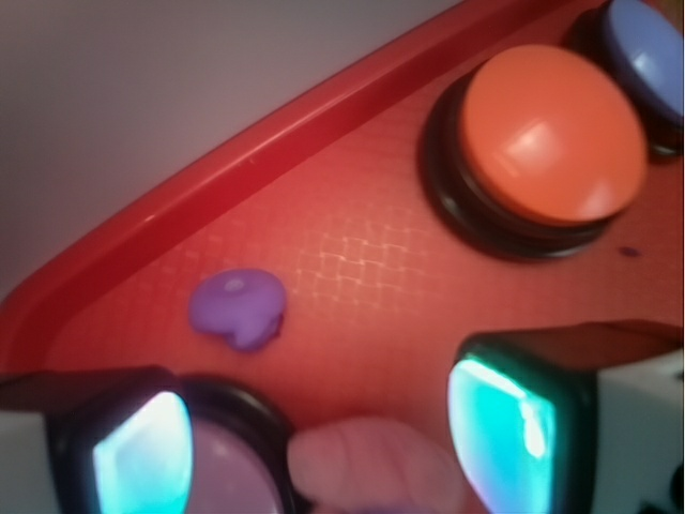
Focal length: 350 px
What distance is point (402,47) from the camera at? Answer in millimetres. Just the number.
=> 149
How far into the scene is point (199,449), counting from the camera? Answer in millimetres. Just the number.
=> 107
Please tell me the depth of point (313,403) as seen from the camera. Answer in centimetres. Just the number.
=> 13.7
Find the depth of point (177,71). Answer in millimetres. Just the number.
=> 158
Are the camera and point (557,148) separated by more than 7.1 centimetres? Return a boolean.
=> true
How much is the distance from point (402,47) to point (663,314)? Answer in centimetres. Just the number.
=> 16.5
